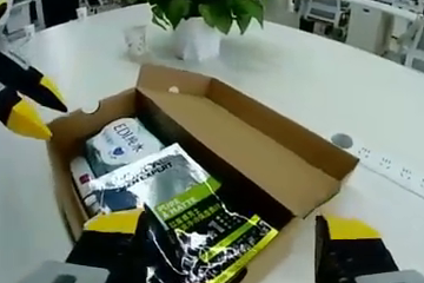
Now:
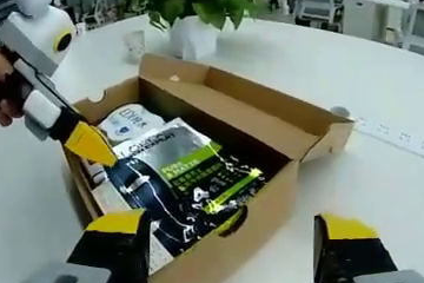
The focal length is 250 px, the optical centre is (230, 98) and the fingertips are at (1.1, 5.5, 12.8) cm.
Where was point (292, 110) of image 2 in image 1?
[294, 136]
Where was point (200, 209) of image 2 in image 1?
[197, 256]
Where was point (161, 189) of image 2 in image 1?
[157, 230]
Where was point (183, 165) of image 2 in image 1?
[180, 204]
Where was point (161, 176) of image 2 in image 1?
[157, 215]
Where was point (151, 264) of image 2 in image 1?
out of view
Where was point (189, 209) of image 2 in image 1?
[185, 255]
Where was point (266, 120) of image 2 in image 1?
[268, 147]
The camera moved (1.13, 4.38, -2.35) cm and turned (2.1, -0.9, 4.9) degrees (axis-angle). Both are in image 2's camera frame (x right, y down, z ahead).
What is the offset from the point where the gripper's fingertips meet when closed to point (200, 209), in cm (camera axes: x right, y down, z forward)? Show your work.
Same point in image 1: (197, 256)
Lens distortion: too large to triangulate
Depth by eye ≈ 18.8 cm
Right of the camera ≈ -2.5 cm
Down from the camera ≈ 9.0 cm
From the fingertips = (right, down, depth) − fingertips = (-2.5, 9.0, 18.8) − (1.1, 5.5, 12.8) = (-3.6, 3.5, 6.0) cm
Would closing now pinch that exact spot? no
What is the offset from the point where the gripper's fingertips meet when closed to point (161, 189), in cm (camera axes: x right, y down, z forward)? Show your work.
Same point in image 1: (157, 230)
Lens distortion: too large to triangulate
Depth by eye ≈ 20.4 cm
Right of the camera ≈ -6.1 cm
Down from the camera ≈ 8.0 cm
From the fingertips = (right, down, depth) − fingertips = (-6.1, 8.0, 20.4) − (1.1, 5.5, 12.8) = (-7.2, 2.5, 7.6) cm
Would closing now pinch that exact spot? no
